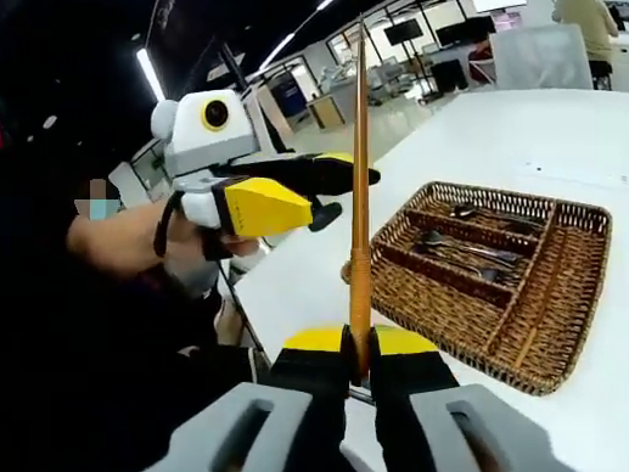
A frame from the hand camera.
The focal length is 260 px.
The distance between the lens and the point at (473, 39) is 105.1 inches.
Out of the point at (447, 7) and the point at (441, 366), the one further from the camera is the point at (447, 7).
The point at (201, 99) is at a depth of 6.9 inches.
